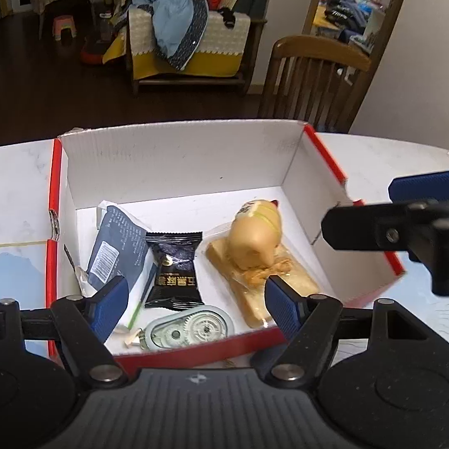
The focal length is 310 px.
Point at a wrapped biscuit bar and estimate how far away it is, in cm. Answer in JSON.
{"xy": [243, 282], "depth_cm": 28.0}
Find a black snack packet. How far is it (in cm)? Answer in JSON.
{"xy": [174, 271], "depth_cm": 28.2}
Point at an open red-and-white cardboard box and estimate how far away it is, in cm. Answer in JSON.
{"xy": [176, 163], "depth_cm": 33.9}
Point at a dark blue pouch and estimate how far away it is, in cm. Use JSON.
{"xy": [118, 250], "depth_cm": 25.8}
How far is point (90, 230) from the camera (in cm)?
33.6
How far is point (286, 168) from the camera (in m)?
0.389
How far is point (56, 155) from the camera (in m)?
0.259
